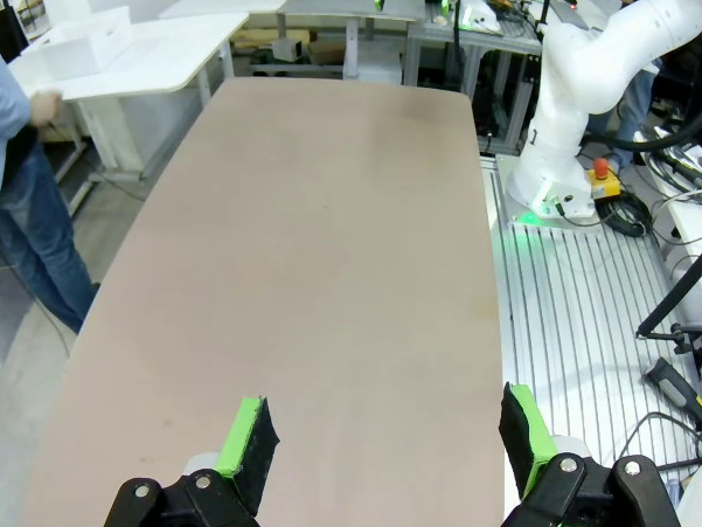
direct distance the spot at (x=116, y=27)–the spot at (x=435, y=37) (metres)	1.355
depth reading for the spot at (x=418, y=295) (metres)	0.590
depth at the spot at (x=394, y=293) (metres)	0.591
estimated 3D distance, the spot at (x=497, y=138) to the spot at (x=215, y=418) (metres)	2.120
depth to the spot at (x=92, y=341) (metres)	0.527
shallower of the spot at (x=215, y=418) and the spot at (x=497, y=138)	spot at (x=215, y=418)
